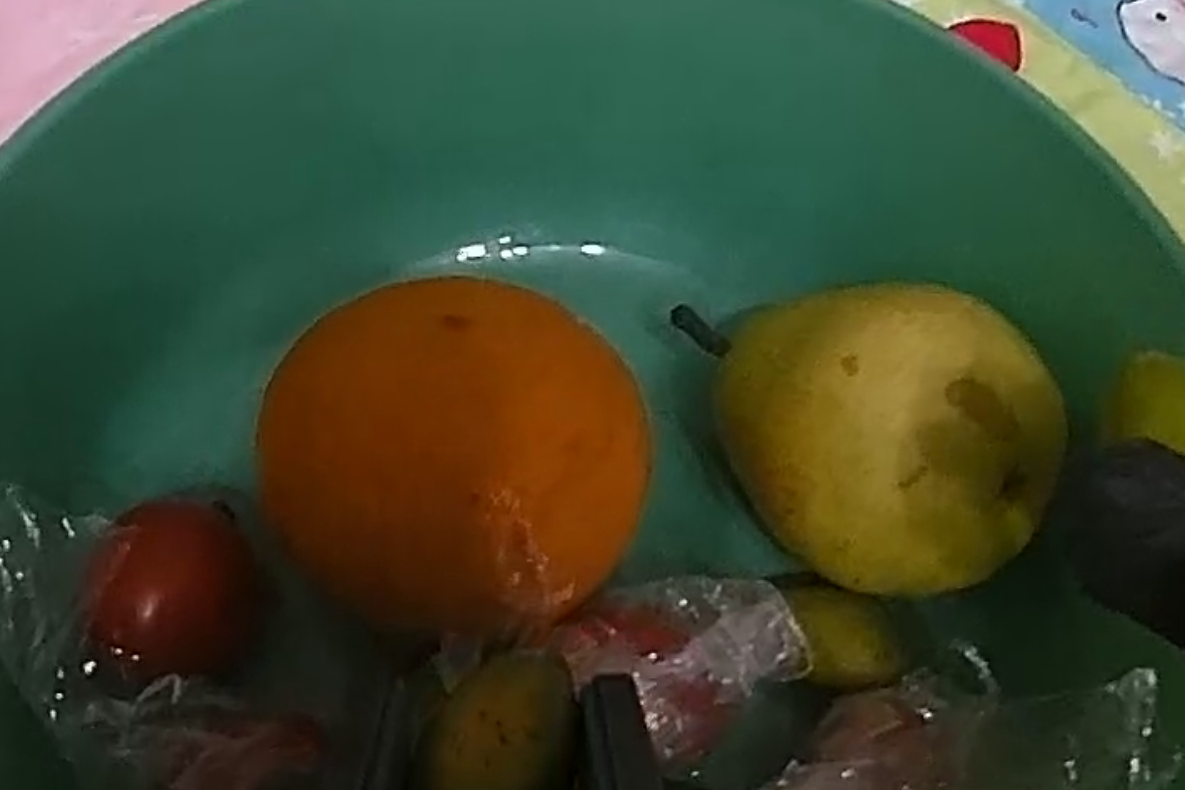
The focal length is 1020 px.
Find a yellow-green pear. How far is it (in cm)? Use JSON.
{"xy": [889, 435], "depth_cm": 15.3}
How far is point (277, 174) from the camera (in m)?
0.179
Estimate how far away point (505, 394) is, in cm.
15.4
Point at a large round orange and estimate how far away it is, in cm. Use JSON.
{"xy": [455, 452], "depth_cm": 15.0}
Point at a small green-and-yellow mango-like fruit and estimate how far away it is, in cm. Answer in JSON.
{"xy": [497, 769], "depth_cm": 10.6}
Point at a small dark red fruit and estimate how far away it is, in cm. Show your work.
Position in the image: (172, 585)
Edges: (162, 500), (180, 675)
Size in pixels = sqrt((180 - 162)^2 + (675 - 500)^2) = 176 px
Physical size: about 3.0 cm
Depth = focal length * physical size / size in pixels = 1020 * 3.0 / 176 = 17.4 cm
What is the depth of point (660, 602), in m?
0.162
